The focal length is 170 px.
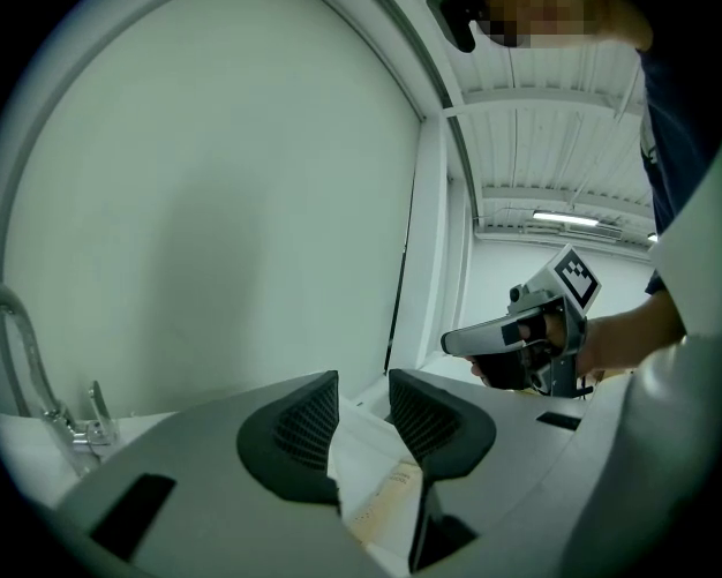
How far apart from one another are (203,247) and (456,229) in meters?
2.216

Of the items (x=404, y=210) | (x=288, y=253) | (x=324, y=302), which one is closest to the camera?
(x=288, y=253)

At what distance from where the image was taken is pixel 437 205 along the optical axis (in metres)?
1.049

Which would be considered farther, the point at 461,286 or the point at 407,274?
the point at 461,286

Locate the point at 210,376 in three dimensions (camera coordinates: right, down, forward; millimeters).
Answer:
(-360, 211, 314)

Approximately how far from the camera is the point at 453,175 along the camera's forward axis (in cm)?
177.6

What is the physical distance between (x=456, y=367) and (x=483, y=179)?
2642 millimetres

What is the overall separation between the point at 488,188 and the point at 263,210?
3.202 meters

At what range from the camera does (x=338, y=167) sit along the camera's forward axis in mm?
551

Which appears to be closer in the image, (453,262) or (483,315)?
(453,262)

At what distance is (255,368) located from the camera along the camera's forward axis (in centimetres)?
41.3

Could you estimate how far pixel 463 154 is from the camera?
1.546 metres

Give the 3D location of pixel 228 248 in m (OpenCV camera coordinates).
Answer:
(-0.297, -0.090, 0.332)

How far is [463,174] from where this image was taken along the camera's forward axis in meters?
1.725

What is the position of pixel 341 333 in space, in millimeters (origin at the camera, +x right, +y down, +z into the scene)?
(-78, 185, 700)

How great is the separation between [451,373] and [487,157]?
2530mm

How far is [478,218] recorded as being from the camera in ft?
9.694

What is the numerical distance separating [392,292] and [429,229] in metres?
0.496

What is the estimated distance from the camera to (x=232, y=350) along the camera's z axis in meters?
0.360

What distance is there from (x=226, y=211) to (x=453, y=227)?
2.152 meters

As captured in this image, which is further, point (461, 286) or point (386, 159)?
point (461, 286)

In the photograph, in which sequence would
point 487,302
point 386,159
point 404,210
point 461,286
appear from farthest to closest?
point 487,302
point 461,286
point 404,210
point 386,159

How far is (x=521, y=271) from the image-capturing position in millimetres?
3068
